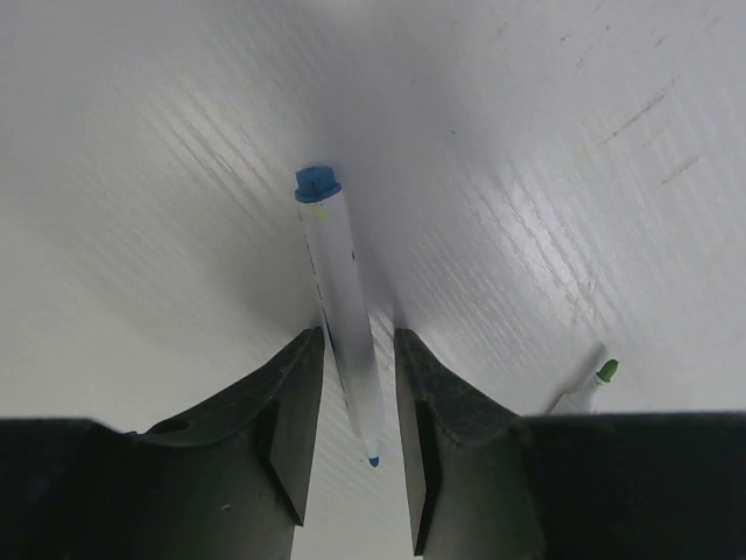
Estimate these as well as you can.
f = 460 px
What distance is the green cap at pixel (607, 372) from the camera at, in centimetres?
14.7 cm

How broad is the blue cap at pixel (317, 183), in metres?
0.011 m

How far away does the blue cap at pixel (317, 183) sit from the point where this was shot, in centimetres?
12.2 cm

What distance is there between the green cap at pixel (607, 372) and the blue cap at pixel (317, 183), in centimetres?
10.9 cm

